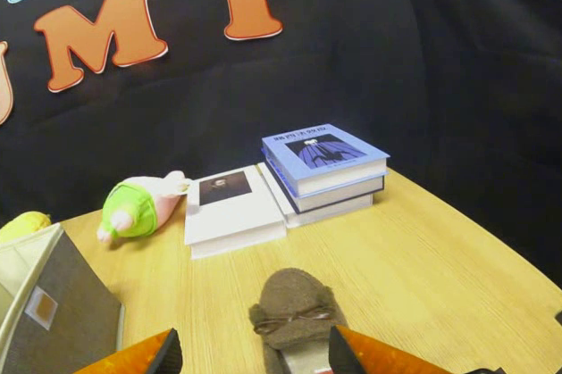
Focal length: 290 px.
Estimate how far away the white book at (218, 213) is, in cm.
51.9
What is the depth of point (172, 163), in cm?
80.7
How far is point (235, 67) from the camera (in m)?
0.695
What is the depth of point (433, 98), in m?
0.717
